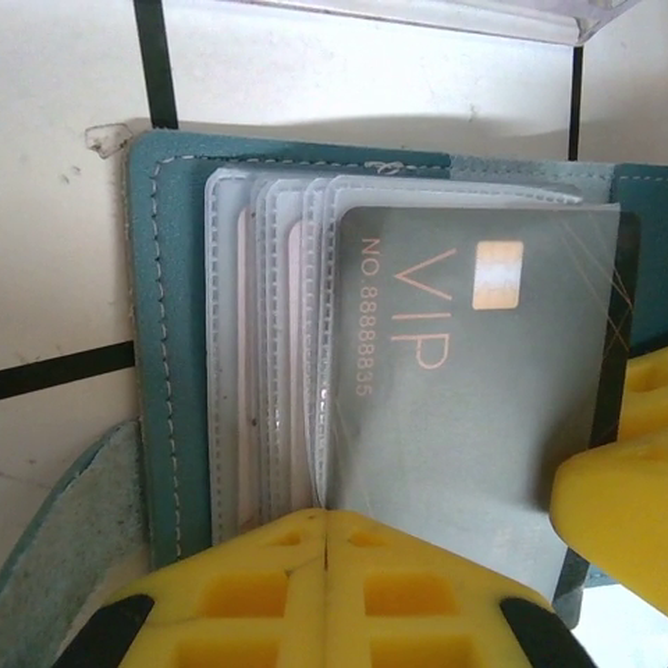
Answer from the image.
(1) To place the holder at (169, 362) at the horizontal centre of the image, should we move it left or right?
Solution: right
(2) To place the holder at (169, 362) at the grey card at (473, 405), which direction across the image would it travel, left or right?
Solution: right
